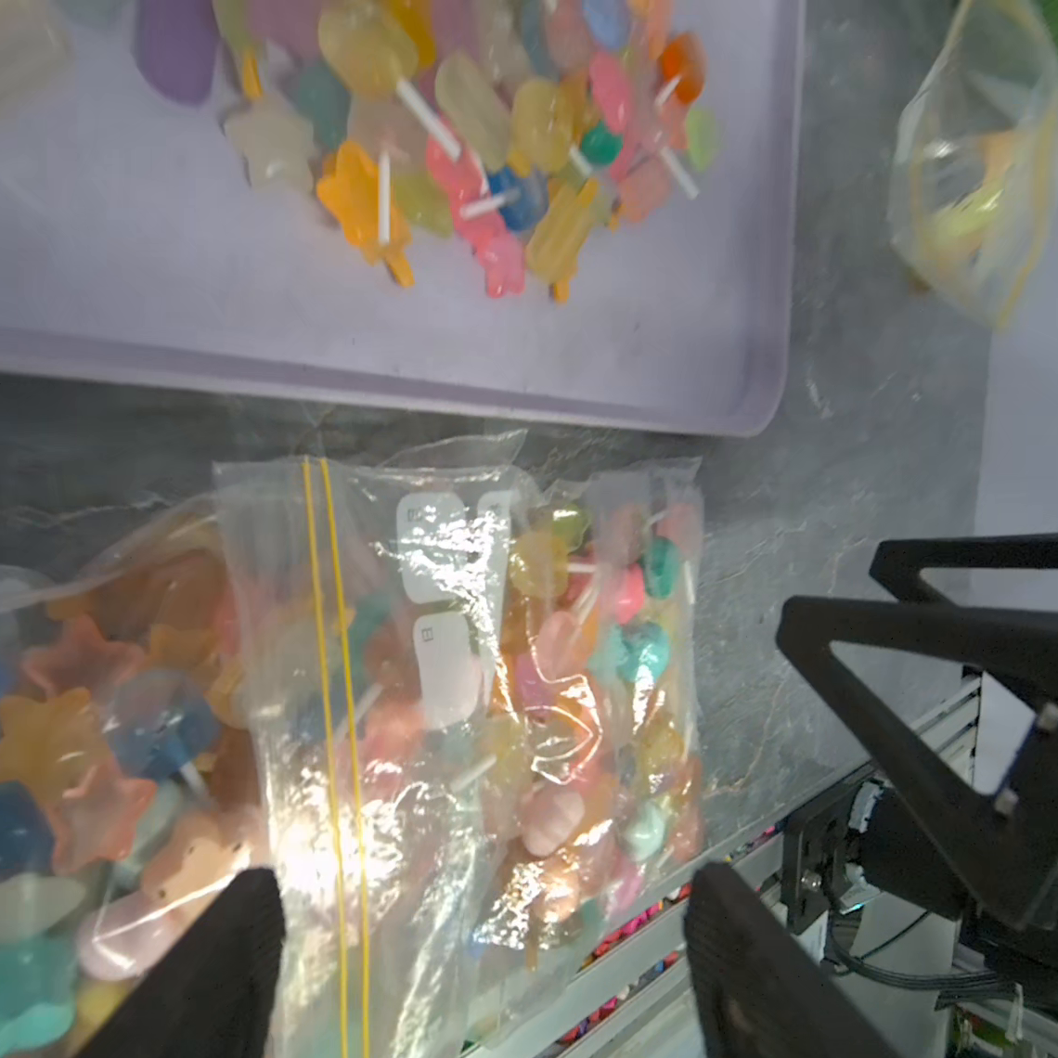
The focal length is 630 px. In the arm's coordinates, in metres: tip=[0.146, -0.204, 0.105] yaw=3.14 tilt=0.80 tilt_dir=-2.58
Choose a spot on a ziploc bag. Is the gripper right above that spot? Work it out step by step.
Ziploc bag: pixel (367, 554)
Spot straight below the gripper: (304, 781)
Offset right in the image ≈ 0.020 m
Offset up in the image ≈ 0.045 m
Image right, in the arm's axes = (cos(yaw), sin(yaw)) = (cos(3.14), sin(3.14)) = (-1.000, 0.002)
Image up, in the arm's axes = (-sin(yaw), cos(yaw)) = (-0.002, -1.000)
Move = offset right · image right + offset up · image up = 0.020 · (-1.000, 0.002) + 0.045 · (-0.002, -1.000) = (-0.020, -0.045) m
New position = tip + move = (0.146, -0.204) + (-0.020, -0.045) = (0.126, -0.249) m
Length of the move = √((-0.020)² + (-0.045)²) = 0.049 m
Lined up (within 0.02 m)? 0.049 ≥ 0.02, so no
